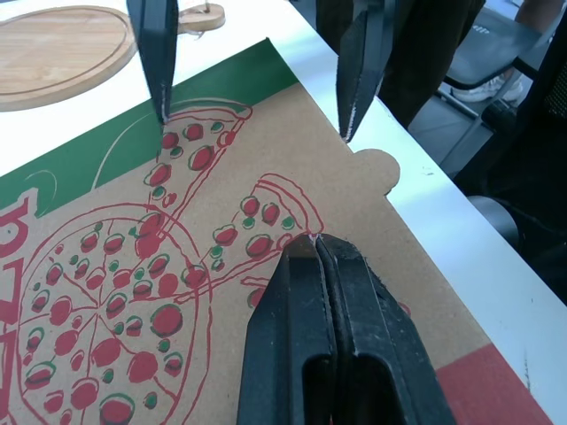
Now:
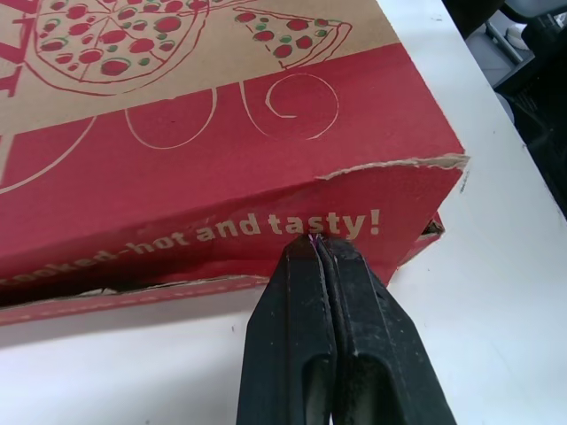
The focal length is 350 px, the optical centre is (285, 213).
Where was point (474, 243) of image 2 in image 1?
out of view
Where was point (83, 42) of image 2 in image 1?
[73, 366]
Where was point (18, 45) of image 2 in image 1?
[1, 383]
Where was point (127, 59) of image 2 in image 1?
[128, 397]
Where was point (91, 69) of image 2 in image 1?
[88, 420]
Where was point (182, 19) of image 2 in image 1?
[182, 308]
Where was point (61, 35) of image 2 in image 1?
[47, 357]
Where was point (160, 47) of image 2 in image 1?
[166, 368]
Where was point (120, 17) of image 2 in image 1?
[109, 313]
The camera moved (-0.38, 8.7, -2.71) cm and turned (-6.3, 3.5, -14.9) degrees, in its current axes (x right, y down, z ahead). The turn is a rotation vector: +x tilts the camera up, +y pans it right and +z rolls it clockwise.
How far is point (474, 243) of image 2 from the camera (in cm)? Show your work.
Same point in image 1: out of view, so can't triangulate
Depth by eye ≈ 16.5 cm
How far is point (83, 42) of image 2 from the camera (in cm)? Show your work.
Same point in image 1: (73, 366)
Lens distortion: small
Without the rotation = (73, 366) rotated by (6.3, -3.5, 14.9) degrees = (22, 266)
Shift in y = 266 − 42 = 224 px
Pixels from centre = 266 − 213 = 53 px
Depth = (focal length × move down − pixels from centre × move ahead) ÷ shift = (350 × 8.7 − 53 × (-2.71)) ÷ 224 = (3045 − (-143.63)) ÷ 224 = 3188.63 ÷ 224 = 14.2 cm
